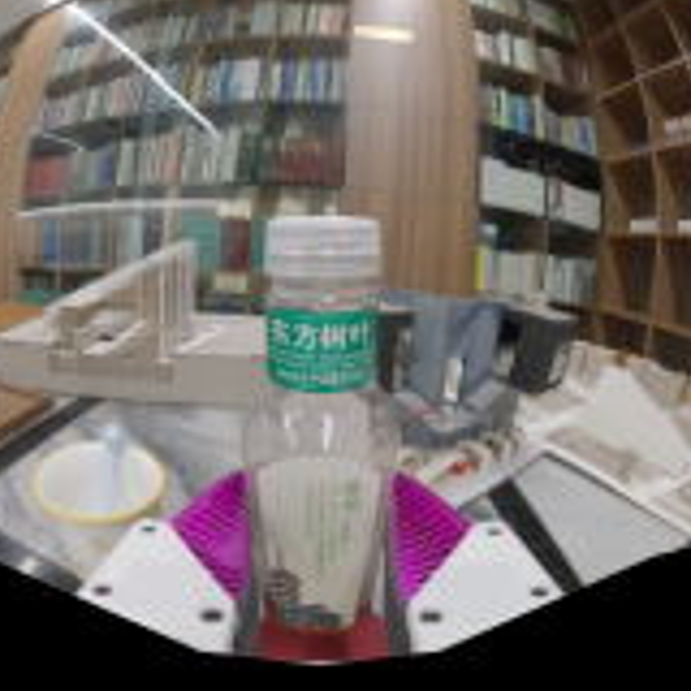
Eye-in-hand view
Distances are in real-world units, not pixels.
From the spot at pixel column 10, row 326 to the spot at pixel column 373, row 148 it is one hundred ninety-six centimetres.
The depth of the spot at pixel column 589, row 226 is one hundred ninety-five centimetres.
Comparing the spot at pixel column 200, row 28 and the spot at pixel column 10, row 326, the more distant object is the spot at pixel column 200, row 28.
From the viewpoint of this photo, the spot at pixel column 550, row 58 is one hundred sixty-four centimetres away.
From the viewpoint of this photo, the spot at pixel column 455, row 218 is one hundred ninety-two centimetres away.
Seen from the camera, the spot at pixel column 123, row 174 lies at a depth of one hundred seventy-nine centimetres.
